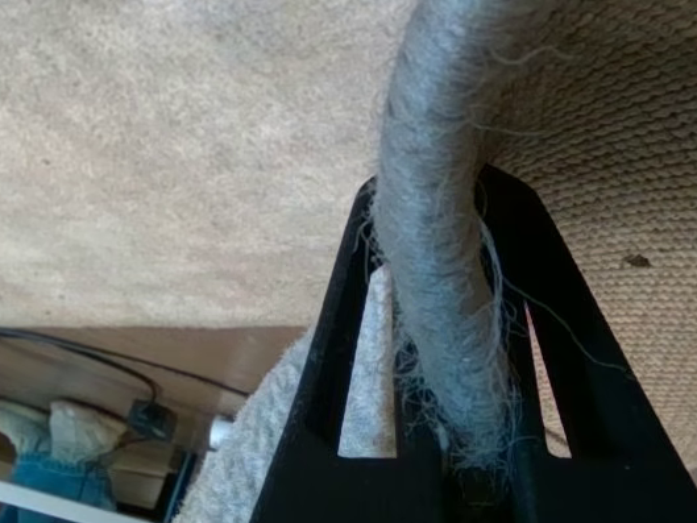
Can you tell me whether pixel x=332, y=38 or pixel x=276, y=203 is closer to the camera? Answer in a sentence.
In the comparison between pixel x=332, y=38 and pixel x=276, y=203, the closer to the camera is pixel x=332, y=38.

What's the spatial distance between pixel x=145, y=447 and pixel x=332, y=38? I need it in meters. No need to be exact. Answer in a sentence.
A straight line from pixel x=145, y=447 to pixel x=332, y=38 would be 1.31 m long.

What's the camera's distance to pixel x=145, y=447? I need it in meters. No need to be exact. Answer in a sentence.
The picture puts pixel x=145, y=447 at a depth of 1.48 m.

Calculate the distance from pixel x=116, y=414 to pixel x=218, y=406. I need it in meters. No need to be exact. Answer in a sentence.
The distance from pixel x=116, y=414 to pixel x=218, y=406 is 0.35 m.

